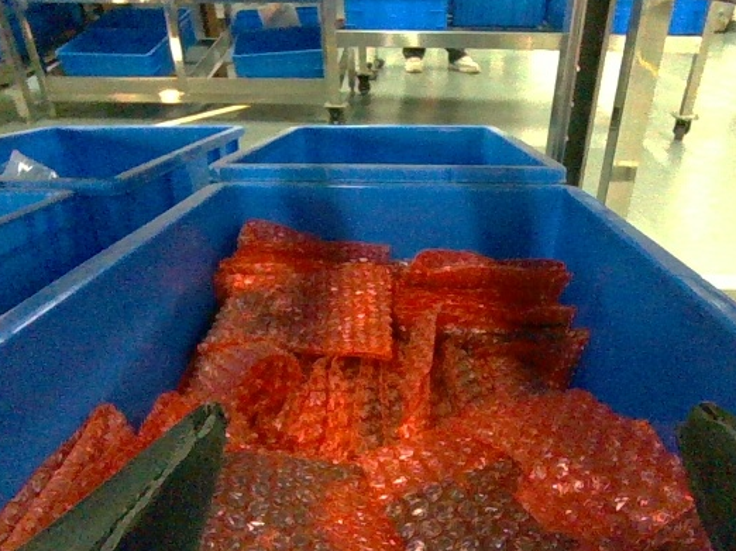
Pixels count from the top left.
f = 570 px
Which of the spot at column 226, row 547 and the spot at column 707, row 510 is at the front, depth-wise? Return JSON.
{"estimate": "spot at column 707, row 510"}
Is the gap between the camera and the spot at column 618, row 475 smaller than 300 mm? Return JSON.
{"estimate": true}
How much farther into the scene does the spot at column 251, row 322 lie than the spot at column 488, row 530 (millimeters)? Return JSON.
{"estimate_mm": 198}
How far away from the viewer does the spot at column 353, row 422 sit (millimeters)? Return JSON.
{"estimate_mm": 329}
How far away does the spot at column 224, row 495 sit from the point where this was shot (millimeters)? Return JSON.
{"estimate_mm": 244}
